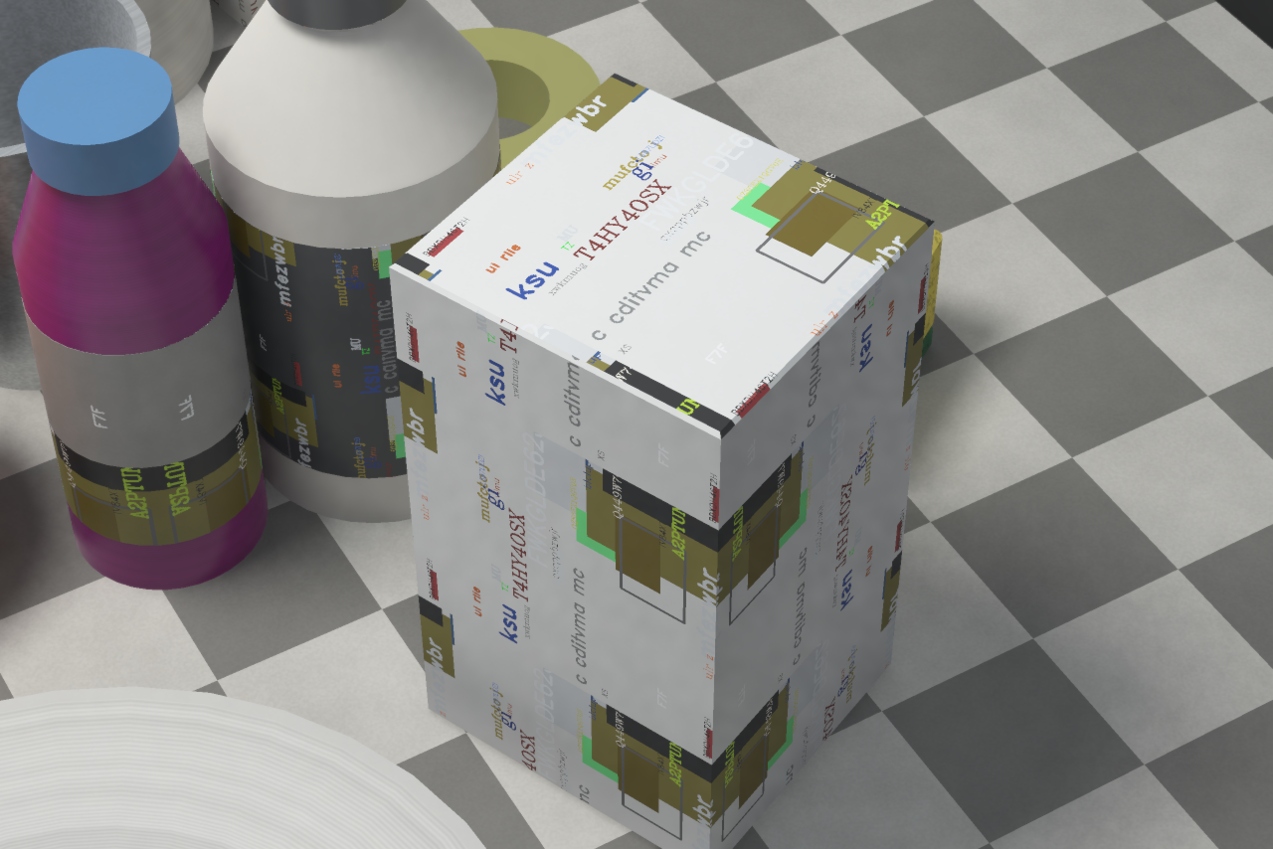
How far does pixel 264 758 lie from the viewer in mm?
575

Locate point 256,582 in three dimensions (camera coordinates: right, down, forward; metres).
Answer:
(-0.085, 0.035, 0.627)

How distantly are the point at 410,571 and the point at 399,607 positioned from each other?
1.1 cm

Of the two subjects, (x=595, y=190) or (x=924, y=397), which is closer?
(x=595, y=190)

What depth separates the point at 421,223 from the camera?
579mm

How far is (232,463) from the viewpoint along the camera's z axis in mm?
610

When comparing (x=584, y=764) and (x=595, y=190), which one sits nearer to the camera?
(x=595, y=190)

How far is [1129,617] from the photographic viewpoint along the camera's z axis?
61.9cm

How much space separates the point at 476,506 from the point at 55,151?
0.107 m

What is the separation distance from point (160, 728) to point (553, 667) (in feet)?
0.280

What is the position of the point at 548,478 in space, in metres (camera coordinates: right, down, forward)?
(-0.016, 0.010, 0.519)

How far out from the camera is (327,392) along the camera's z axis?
610 millimetres

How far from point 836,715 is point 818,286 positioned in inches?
4.93

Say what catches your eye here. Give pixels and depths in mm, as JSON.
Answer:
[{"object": "bottle", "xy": [135, 326], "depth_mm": 568}]

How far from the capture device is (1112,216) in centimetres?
71.1

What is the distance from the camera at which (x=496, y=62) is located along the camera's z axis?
0.725 metres

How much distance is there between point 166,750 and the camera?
577 millimetres
